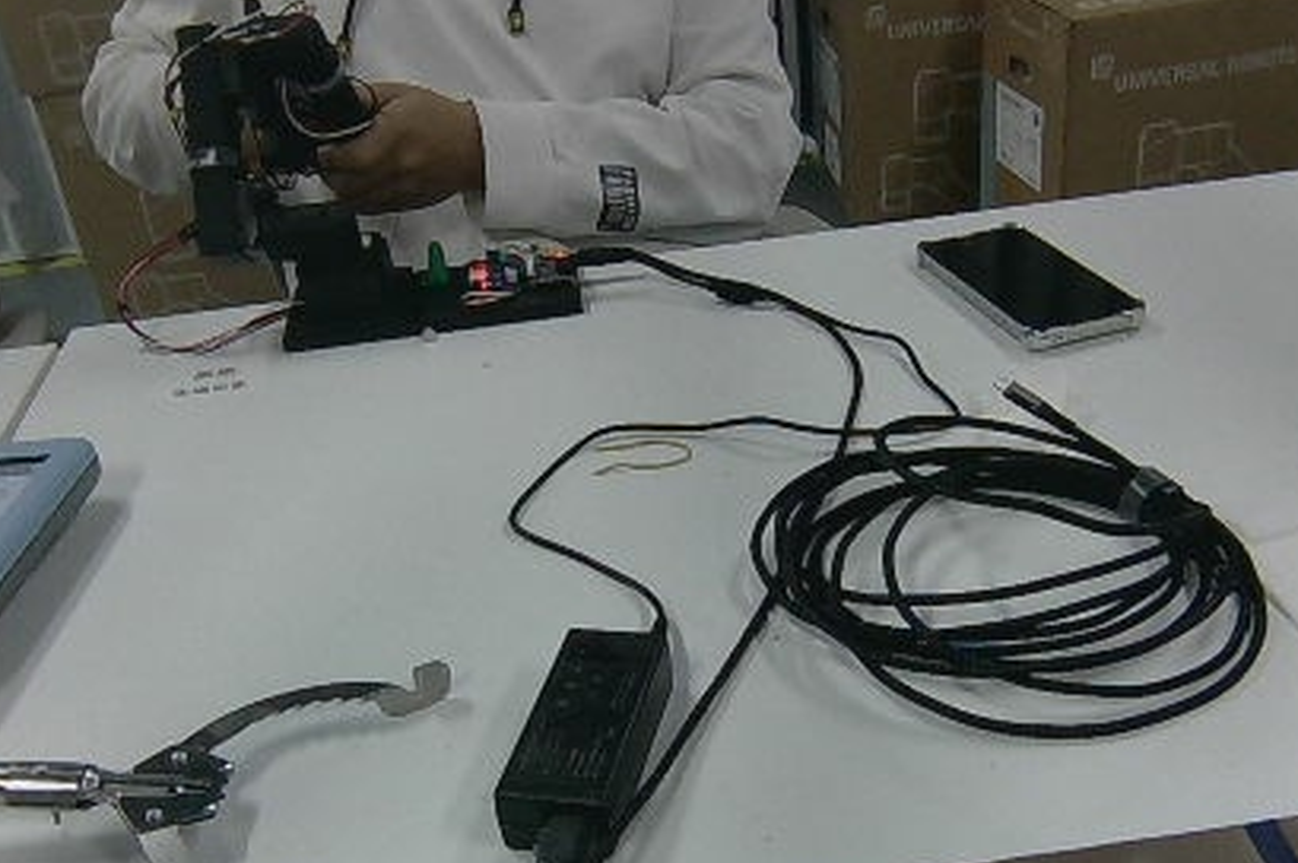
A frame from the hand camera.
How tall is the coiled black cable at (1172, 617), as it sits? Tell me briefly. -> The coiled black cable at (1172, 617) stands 1.8 cm high.
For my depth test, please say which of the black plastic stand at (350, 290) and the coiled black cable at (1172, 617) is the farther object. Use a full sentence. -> Seen from the camera, of the black plastic stand at (350, 290) and the coiled black cable at (1172, 617) the further one is the black plastic stand.
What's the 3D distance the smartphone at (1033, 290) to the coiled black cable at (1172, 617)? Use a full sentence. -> The vector from the smartphone at (1033, 290) to the coiled black cable at (1172, 617) has a length of 32.9 cm.
